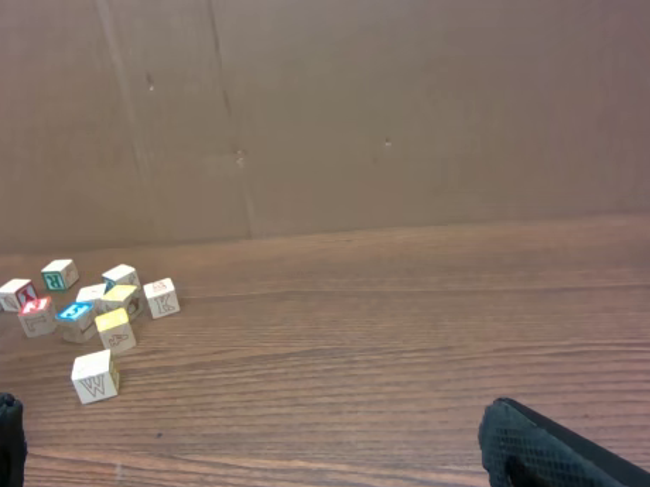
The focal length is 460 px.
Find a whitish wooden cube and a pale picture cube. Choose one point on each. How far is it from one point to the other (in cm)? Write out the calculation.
Whitish wooden cube: pixel (95, 374), depth ≈ 37.9 cm
Pale picture cube: pixel (61, 273), depth ≈ 58.6 cm
Offset in the image plane ≈ 14.1 cm
Depth offset = 58.6 - 37.9 = 20.7 cm
Total distance = sqrt(offset in the image plane^2 + depth offset^2) = sqrt(14.1^2 + 20.7^2) = 25.0 cm
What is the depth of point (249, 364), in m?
0.404
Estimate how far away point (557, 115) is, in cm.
52.0
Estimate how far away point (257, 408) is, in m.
0.355
